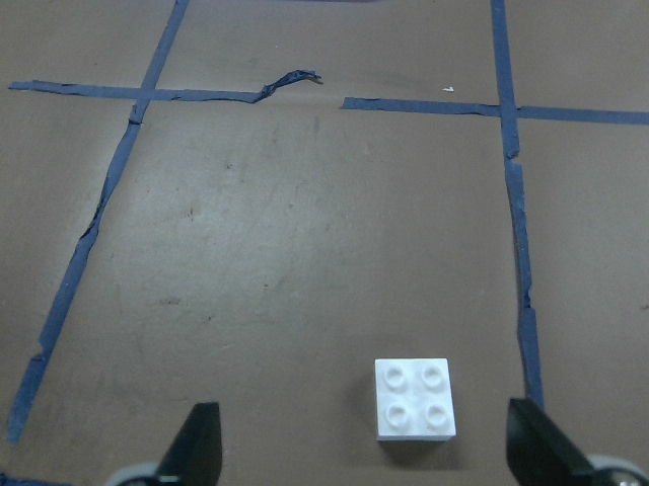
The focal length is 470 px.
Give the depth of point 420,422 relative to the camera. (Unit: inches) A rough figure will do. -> 8 in.
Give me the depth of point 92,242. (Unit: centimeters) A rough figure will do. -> I'd say 26 cm.
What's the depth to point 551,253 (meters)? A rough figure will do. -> Maybe 0.25 m.
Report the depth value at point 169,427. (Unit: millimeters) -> 216 mm.
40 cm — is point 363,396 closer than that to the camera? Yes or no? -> Yes.
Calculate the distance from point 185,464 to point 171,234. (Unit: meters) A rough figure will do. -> Roughly 0.17 m.
